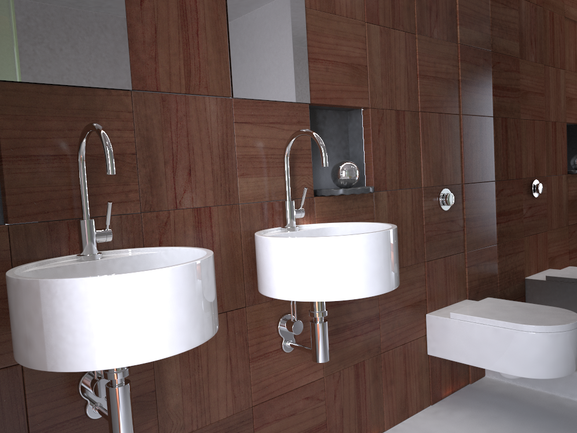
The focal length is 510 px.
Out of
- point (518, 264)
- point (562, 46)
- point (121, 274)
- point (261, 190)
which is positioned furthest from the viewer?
point (518, 264)

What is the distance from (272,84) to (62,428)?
44.2 inches

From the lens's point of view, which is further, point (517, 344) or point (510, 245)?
point (510, 245)

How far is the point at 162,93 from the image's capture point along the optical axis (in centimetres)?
139

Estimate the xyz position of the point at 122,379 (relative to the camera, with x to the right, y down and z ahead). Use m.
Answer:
(-0.37, 0.36, 1.15)

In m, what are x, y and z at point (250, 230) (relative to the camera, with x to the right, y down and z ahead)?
(-0.12, 0.04, 1.59)

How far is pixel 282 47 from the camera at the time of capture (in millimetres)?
1653

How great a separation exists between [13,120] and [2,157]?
9cm

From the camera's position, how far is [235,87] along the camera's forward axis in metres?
1.54

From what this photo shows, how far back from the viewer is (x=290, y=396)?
5.59 ft

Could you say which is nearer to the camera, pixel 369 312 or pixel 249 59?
pixel 249 59

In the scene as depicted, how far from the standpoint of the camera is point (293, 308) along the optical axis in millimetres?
1707

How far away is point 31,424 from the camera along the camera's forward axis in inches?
46.4

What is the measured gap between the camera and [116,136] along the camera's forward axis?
130cm

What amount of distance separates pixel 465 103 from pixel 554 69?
41cm

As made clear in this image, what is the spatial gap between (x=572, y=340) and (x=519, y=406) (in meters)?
0.48

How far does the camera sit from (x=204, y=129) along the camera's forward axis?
1.47m

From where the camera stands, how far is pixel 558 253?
2.37m

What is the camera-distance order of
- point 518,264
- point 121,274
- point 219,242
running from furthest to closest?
point 518,264 > point 219,242 > point 121,274

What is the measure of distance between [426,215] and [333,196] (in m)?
0.57

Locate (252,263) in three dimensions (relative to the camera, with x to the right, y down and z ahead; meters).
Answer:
(-0.11, 0.15, 1.59)

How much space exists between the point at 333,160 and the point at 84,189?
104 cm
